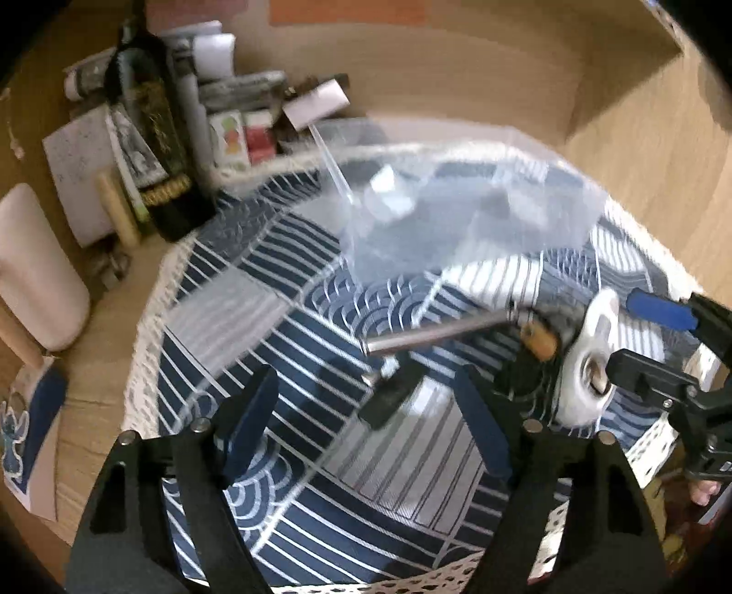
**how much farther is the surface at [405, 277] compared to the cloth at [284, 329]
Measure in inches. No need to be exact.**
roughly 1 inch

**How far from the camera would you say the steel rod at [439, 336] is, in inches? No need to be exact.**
roughly 6 inches

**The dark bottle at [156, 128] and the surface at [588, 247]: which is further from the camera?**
the surface at [588, 247]

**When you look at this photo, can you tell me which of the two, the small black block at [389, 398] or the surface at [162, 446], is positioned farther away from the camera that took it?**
the small black block at [389, 398]

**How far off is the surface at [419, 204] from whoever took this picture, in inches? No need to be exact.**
roughly 6 inches

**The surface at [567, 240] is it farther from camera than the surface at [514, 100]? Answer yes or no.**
no

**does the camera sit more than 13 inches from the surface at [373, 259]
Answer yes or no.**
no

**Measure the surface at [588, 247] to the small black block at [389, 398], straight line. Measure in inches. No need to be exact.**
roughly 11 inches

